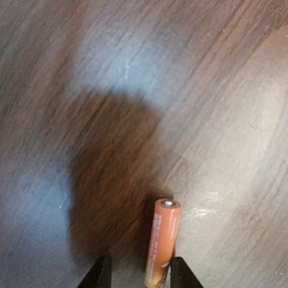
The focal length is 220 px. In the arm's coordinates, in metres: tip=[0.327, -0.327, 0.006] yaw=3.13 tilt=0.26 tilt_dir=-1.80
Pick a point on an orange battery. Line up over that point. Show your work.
Orange battery: pixel (160, 244)
Going straight down, the gripper lands at: (140, 266)
Error right in the picture ≈ 0.008 m
Error up in the picture ≈ 0.017 m
Picture right, in the arm's axes = (cos(yaw), sin(yaw)) = (cos(3.13), sin(3.13)) = (-1.000, 0.012)
Picture up, in the arm's axes = (-sin(yaw), cos(yaw)) = (-0.012, -1.000)
Move = error right × picture right + error up × picture up = 0.008 × (-1.000, 0.012) + 0.017 × (-0.012, -1.000) = (-0.008, -0.017) m
Goal = tip + move = (0.327, -0.327) + (-0.008, -0.017) = (0.319, -0.344) m
Length of the move = √((-0.008)² + (-0.017)²) = 0.019 m
Lined up already (within 0.02 m)? 0.019 < 0.02, so yes
